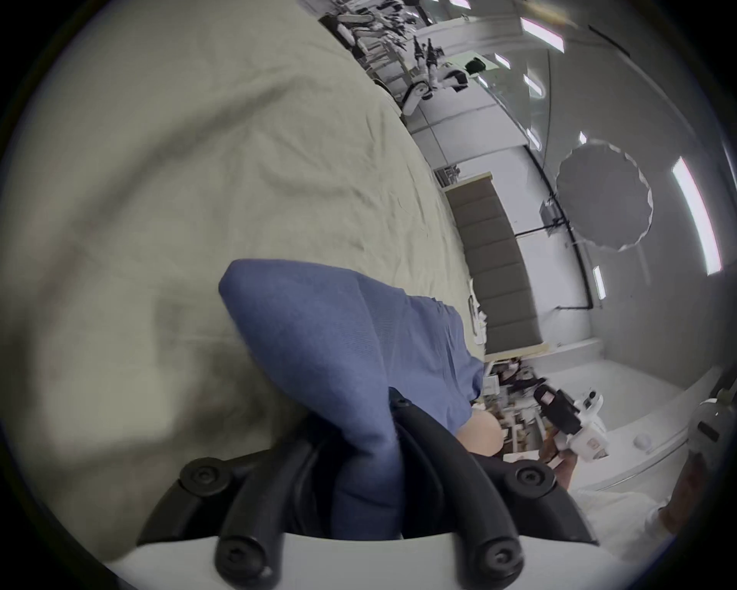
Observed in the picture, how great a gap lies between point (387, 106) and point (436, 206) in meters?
0.440

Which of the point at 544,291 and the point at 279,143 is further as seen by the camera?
the point at 544,291

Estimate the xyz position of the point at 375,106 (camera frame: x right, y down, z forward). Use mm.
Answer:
(19, -488, 424)

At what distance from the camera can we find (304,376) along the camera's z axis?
0.219ft

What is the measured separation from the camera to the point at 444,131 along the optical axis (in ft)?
8.577

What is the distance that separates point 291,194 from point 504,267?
1.298 m

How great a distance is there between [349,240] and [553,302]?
835.3 cm

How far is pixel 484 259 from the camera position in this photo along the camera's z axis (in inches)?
46.39

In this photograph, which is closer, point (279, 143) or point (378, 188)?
point (279, 143)

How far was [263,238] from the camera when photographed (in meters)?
0.101

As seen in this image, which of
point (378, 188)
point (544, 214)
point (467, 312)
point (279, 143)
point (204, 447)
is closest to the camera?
point (204, 447)

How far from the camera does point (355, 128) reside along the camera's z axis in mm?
248

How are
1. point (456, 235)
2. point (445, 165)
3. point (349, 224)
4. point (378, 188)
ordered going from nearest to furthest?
point (349, 224)
point (378, 188)
point (456, 235)
point (445, 165)

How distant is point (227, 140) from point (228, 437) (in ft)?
0.482

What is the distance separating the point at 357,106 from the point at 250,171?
333 millimetres

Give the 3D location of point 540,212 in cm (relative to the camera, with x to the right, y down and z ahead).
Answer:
(592.9, -286.4, 563.3)

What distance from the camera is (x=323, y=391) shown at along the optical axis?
0.066 m

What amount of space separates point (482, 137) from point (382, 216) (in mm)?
3338

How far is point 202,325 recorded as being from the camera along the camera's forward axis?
0.069 m

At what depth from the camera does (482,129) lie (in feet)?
7.435

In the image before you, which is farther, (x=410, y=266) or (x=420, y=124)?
(x=420, y=124)

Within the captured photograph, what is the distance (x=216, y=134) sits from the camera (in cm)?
7.6

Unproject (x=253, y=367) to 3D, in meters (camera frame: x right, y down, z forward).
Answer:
(-0.051, 0.032, 0.085)
